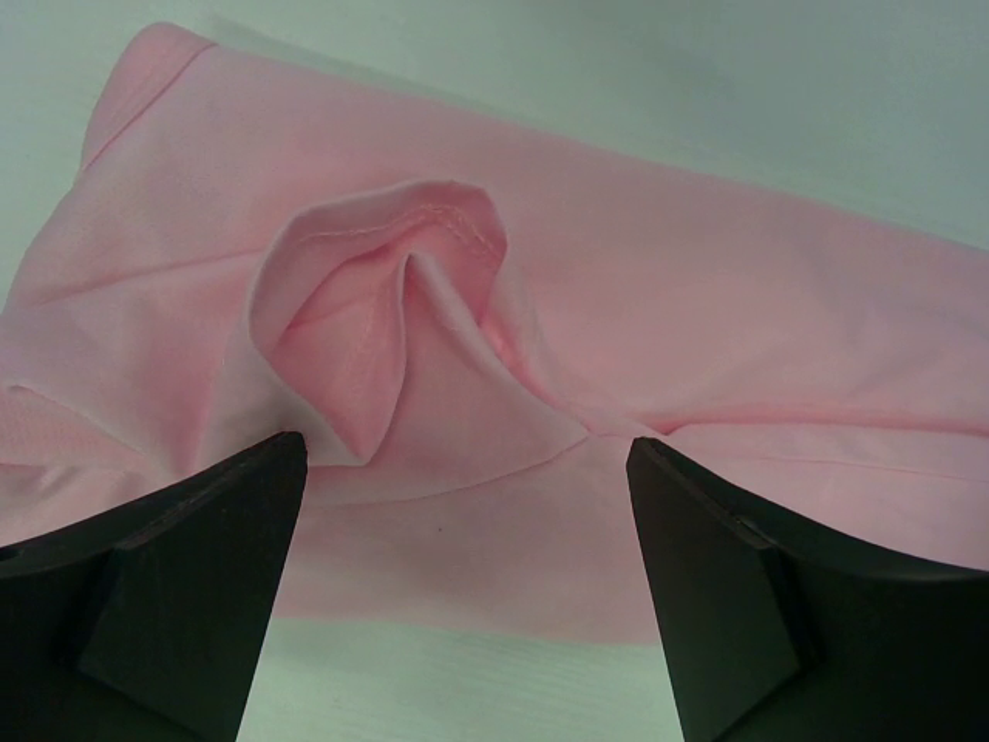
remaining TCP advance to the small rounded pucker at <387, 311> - 0.045m
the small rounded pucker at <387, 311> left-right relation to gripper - left
